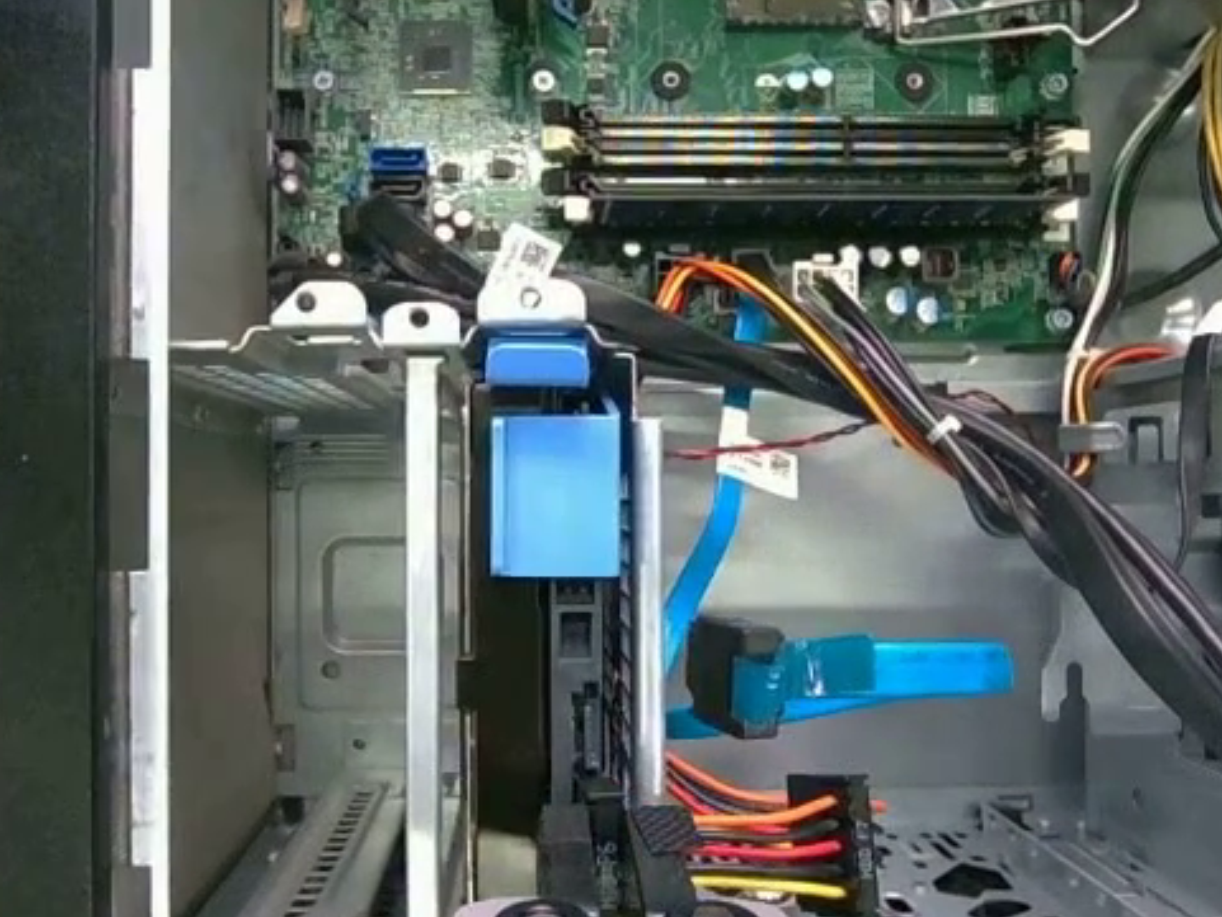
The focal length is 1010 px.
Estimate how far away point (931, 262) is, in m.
0.300
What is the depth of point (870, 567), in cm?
32.2
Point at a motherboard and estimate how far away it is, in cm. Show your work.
Position in the image: (621, 49)
Opposite edges: (275, 96), (1073, 96)
Size in the image = 1073 - 275 = 798 px
True size ≈ 24.2 cm
Depth = focal length × true size / size in the image = 1010 × 24.2 / 798 = 30.6 cm
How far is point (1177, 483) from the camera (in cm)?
24.5
